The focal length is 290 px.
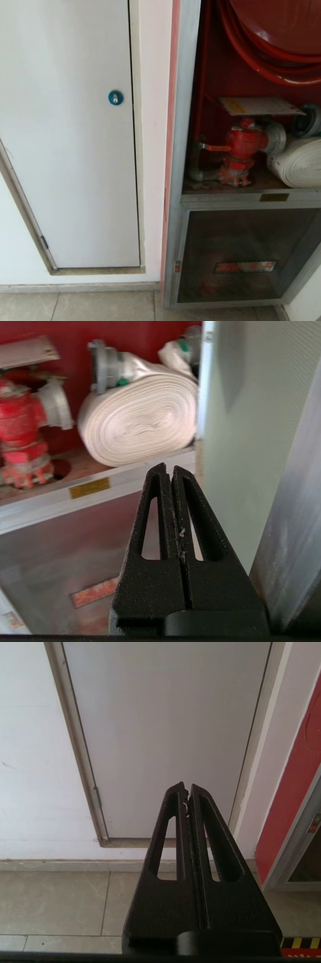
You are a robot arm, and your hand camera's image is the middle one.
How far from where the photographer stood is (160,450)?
27.65 inches

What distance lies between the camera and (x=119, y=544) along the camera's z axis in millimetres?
816

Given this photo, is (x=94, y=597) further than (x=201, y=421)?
Yes

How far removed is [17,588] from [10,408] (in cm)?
48.5

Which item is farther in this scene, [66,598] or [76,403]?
[66,598]

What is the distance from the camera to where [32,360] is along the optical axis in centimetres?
46.3

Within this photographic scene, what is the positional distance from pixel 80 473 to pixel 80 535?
16.1 centimetres

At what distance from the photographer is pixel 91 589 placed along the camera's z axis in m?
0.89

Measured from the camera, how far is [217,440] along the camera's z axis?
0.62 metres

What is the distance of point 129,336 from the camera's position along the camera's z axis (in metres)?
0.64

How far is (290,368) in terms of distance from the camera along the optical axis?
381mm

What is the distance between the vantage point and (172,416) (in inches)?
26.30

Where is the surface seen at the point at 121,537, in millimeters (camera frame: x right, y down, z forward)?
(-107, 153, 799)

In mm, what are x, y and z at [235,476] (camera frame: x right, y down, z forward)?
(147, -11, 575)

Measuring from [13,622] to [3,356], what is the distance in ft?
2.39

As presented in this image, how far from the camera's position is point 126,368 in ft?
1.93

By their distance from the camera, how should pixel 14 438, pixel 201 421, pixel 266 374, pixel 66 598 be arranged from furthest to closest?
1. pixel 66 598
2. pixel 201 421
3. pixel 14 438
4. pixel 266 374

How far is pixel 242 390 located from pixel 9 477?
50.9cm

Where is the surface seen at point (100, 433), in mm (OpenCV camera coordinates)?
(-129, -104, 623)

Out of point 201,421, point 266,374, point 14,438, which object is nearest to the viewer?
point 266,374

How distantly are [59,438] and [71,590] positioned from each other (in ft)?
1.49

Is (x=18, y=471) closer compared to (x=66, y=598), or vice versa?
(x=18, y=471)

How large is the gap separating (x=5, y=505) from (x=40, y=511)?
2.90 inches
